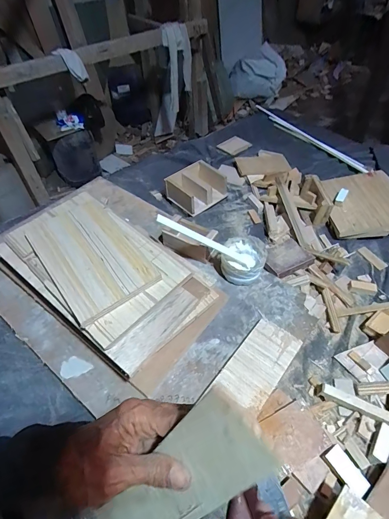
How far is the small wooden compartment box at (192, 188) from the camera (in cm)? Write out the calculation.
Opposite edges: (171, 202), (221, 174)
True size: about 15.2 cm
Size in pixels = sqrt((221 - 171)^2 + (202 - 174)^2) = 57 px
Focal length: about 310 px
Depth = focal length * true size / size in pixels = 310 * 15.2 / 57 = 82.7 cm
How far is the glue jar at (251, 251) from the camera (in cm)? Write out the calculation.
Opposite edges: (246, 235), (246, 285)
True size: about 10.3 cm
Size in pixels = 285 - 235 = 50 px
Depth = focal length * true size / size in pixels = 310 * 10.3 / 50 = 63.9 cm
